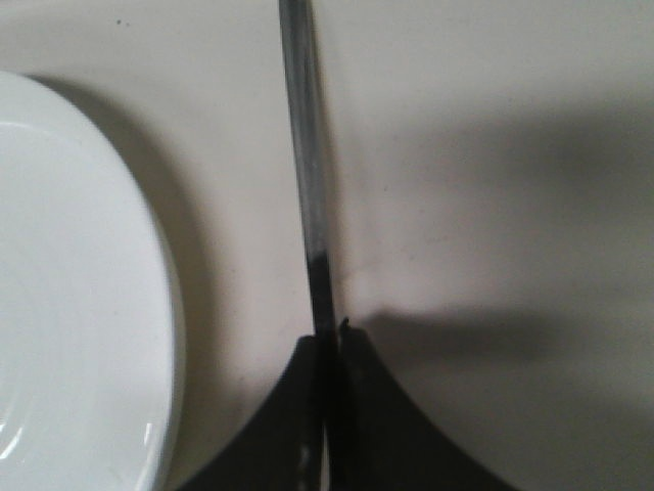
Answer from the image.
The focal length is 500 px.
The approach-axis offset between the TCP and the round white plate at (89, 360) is 2.6 cm.
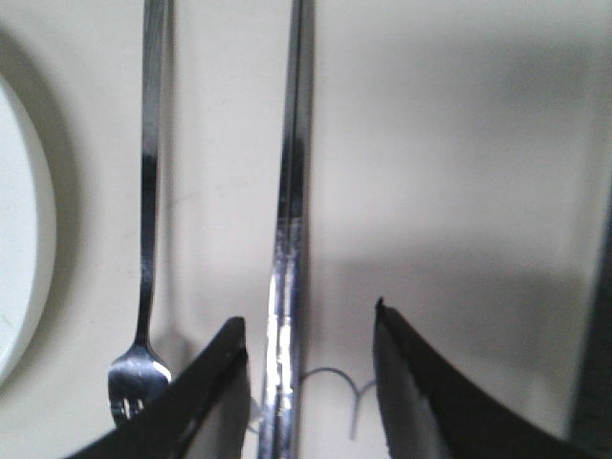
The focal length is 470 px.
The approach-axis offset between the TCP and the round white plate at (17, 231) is 7.1 cm.
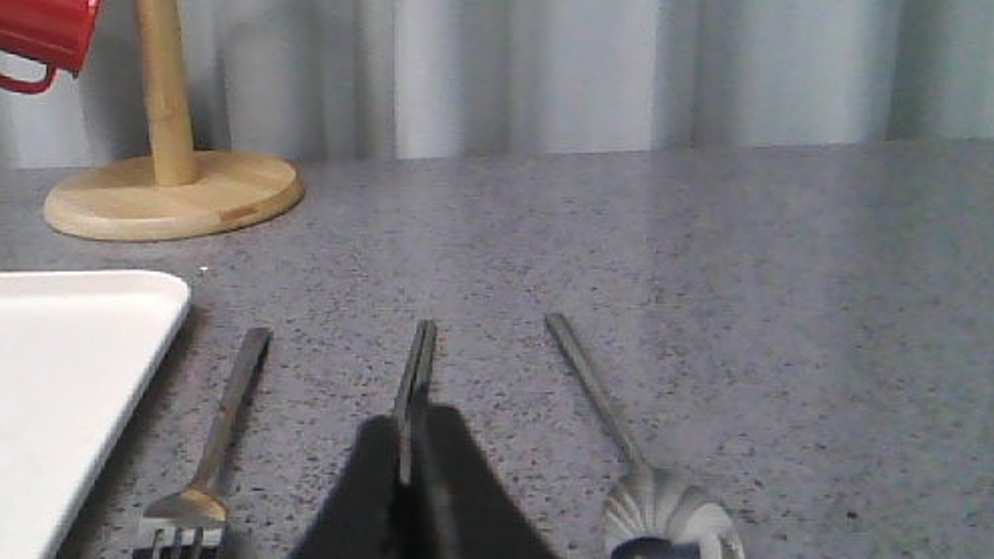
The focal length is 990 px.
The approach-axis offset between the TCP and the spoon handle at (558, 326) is 27.0 cm.
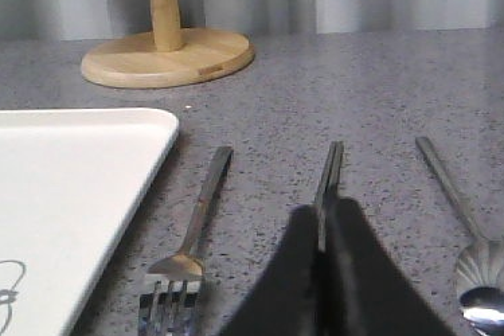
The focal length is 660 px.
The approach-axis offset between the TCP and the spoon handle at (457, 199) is 20.0 cm.
